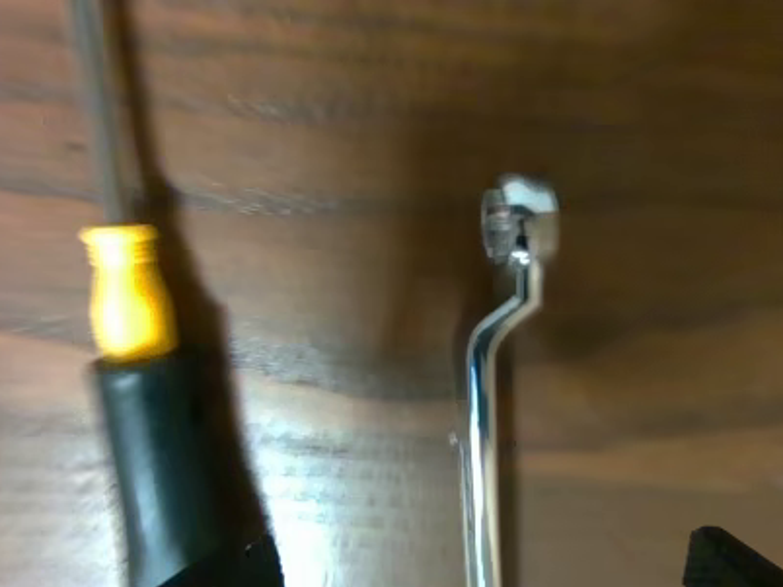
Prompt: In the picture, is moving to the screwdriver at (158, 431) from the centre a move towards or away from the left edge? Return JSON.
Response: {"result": "towards"}

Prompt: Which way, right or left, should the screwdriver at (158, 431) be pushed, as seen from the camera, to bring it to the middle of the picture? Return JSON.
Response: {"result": "right"}

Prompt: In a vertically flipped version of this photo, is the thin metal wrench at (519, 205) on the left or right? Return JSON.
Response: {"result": "right"}

